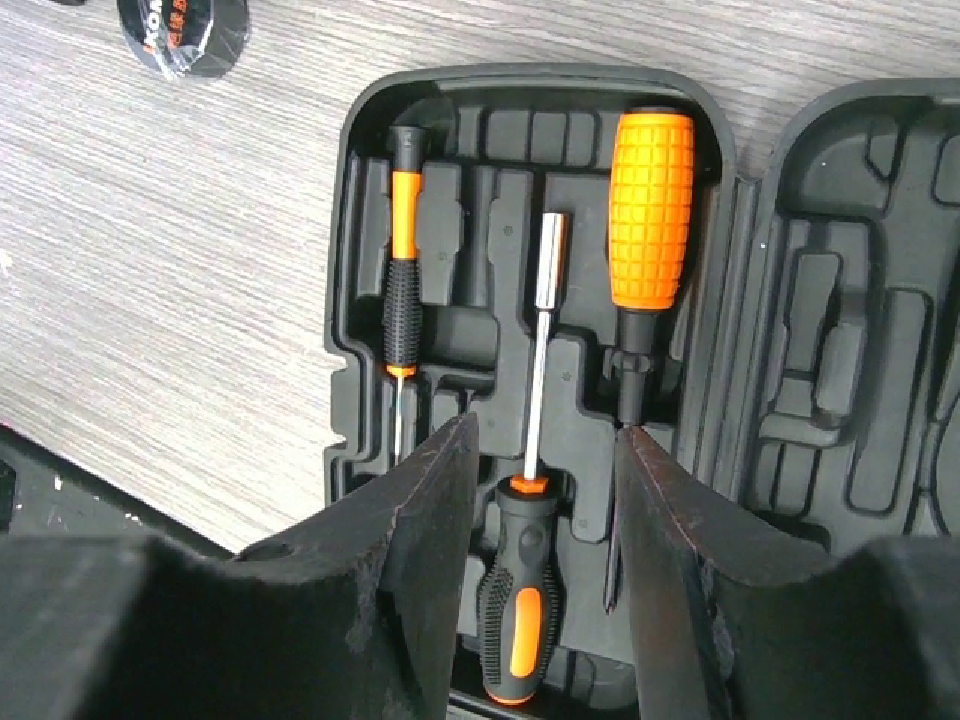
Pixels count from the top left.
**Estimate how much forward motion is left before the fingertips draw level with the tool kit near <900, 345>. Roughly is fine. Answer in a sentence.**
For the fingertips to be even with the tool kit near <900, 345>, the arm must advance 2 in.

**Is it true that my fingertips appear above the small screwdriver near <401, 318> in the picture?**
No.

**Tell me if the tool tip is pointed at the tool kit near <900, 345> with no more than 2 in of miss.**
No.

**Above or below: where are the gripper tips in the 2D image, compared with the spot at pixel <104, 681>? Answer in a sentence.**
In the 2D image, the gripper tips are above the spot at pixel <104, 681>.

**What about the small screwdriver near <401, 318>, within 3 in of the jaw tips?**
No.

